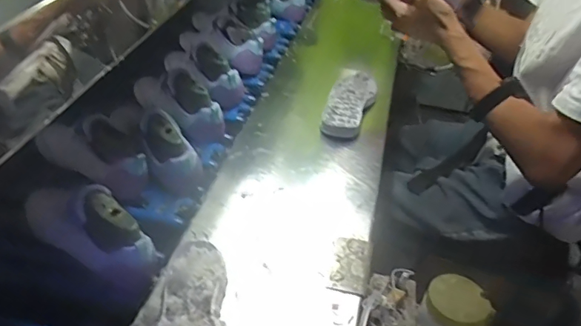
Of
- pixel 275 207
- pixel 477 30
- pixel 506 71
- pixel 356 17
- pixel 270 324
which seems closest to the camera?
pixel 270 324

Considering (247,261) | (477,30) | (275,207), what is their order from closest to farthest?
(247,261), (275,207), (477,30)

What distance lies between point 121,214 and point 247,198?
18.4cm

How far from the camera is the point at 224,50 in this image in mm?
987

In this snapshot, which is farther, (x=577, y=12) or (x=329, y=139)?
(x=329, y=139)

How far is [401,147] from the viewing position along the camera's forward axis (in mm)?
1056

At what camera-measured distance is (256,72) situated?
999 mm

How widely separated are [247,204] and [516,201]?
44.1cm

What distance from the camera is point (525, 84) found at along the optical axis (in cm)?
70.5

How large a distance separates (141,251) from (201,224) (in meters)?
0.101

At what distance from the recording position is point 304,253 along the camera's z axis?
60.0 cm

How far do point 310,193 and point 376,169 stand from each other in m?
0.118

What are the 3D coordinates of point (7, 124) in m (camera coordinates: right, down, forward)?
(-0.565, -0.076, 0.937)

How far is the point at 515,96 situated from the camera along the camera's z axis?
2.080ft

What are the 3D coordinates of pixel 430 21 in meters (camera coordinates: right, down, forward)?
(0.209, -0.212, 0.699)

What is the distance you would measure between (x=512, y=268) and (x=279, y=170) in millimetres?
509

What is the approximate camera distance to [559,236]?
773 millimetres

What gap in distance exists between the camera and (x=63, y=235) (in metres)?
0.587

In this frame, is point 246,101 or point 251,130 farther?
point 246,101

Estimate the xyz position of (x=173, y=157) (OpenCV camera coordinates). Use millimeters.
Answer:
(-174, -8, 696)

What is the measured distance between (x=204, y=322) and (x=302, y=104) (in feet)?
1.557

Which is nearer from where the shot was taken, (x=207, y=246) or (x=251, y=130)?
(x=207, y=246)

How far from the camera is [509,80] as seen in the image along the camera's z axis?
2.184ft
